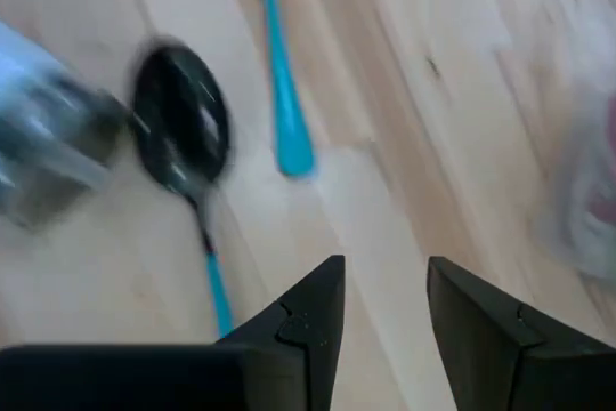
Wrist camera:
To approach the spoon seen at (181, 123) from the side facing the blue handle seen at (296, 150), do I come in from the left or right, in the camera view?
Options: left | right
right
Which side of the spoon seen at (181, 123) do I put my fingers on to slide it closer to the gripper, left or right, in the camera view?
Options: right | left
left
